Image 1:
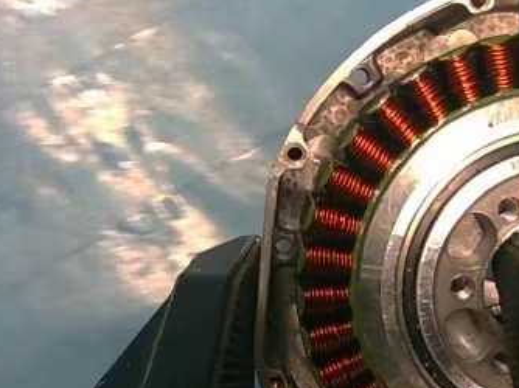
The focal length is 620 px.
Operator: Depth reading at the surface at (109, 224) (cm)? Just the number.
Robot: 12.2
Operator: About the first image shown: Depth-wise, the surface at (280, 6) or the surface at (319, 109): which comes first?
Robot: surface at (319, 109)
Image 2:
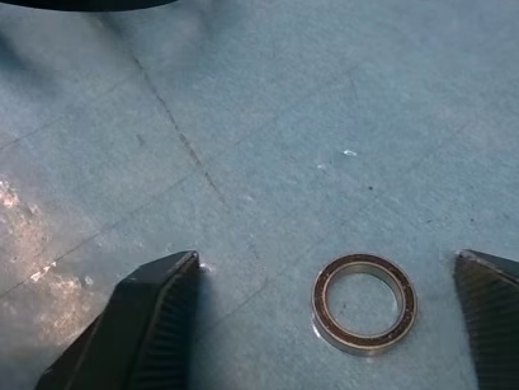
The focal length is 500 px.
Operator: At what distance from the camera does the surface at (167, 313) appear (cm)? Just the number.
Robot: 7.9
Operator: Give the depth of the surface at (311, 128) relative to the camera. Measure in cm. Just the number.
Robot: 13.7
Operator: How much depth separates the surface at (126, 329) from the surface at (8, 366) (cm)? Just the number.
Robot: 2.2
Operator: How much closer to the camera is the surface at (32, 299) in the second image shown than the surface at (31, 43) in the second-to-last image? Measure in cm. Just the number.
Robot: 2.3
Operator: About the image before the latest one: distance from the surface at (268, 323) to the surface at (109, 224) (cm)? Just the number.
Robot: 4.1
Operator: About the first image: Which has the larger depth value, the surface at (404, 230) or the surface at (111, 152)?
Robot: surface at (111, 152)
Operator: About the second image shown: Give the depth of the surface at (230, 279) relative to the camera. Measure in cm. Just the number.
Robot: 10.8
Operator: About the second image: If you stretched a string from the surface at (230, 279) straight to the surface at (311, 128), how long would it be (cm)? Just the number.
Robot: 5.1
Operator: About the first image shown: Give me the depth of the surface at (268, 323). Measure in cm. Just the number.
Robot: 9.9
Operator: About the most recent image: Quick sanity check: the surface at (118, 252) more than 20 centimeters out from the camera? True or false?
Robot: false
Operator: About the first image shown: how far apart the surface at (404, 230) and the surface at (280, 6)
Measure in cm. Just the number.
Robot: 6.0
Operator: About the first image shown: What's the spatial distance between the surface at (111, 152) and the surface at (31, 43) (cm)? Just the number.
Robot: 2.7
